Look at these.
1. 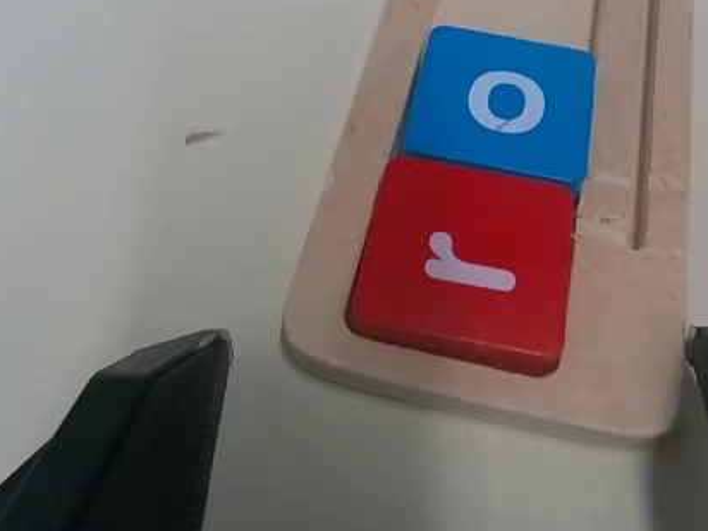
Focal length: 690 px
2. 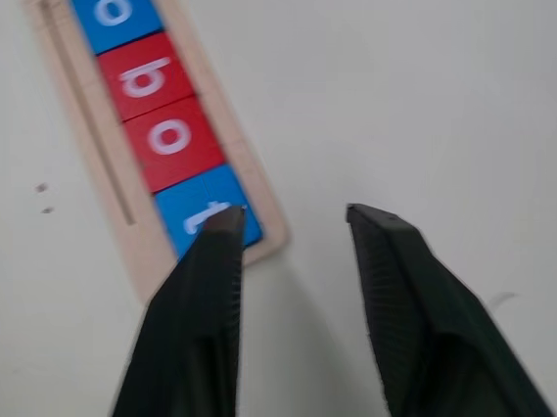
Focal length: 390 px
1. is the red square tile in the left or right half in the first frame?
right
